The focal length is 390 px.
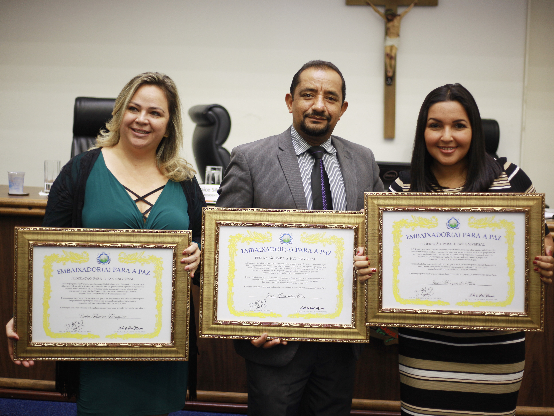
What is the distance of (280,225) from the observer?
114 cm

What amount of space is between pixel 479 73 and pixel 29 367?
14.9ft

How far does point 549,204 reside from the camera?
13.9 feet

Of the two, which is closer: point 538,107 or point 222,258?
point 222,258

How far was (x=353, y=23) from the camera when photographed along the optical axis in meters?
4.07

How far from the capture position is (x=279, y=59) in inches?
163

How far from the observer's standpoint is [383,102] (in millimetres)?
4151

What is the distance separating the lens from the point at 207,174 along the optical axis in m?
2.41

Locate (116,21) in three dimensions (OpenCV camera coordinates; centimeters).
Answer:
(-169, -197, 413)

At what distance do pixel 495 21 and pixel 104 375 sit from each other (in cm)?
462

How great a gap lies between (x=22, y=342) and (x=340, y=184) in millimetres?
1063

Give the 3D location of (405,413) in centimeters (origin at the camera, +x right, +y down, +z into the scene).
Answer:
(43, 68, 129)

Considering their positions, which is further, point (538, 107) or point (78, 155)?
point (538, 107)

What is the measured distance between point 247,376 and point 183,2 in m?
3.93

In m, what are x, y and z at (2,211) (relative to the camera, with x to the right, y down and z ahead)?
(-1.27, 0.02, 1.81)

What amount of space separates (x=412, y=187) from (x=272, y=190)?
48 cm

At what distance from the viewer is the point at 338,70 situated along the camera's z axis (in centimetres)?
133

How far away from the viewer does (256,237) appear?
1.14 m

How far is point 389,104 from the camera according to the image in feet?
13.4

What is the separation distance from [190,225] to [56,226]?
41 centimetres

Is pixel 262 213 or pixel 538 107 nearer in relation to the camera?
pixel 262 213
